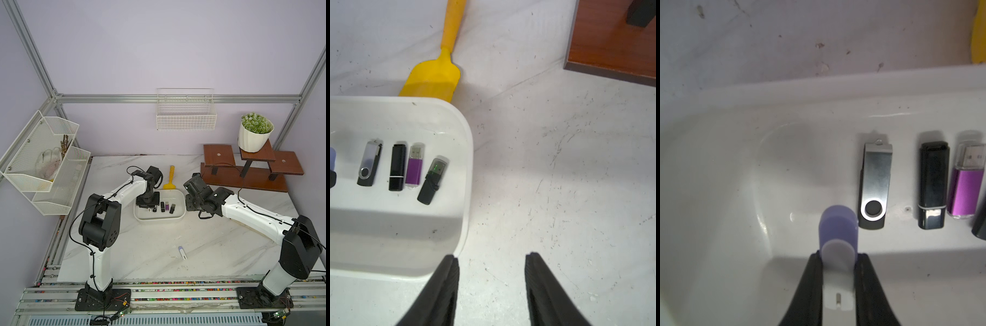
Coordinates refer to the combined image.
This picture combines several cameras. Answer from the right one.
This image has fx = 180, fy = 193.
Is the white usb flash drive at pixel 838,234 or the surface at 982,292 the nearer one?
white usb flash drive at pixel 838,234
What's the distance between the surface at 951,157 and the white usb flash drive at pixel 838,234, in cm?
8.7
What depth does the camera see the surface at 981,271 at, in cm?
13.7
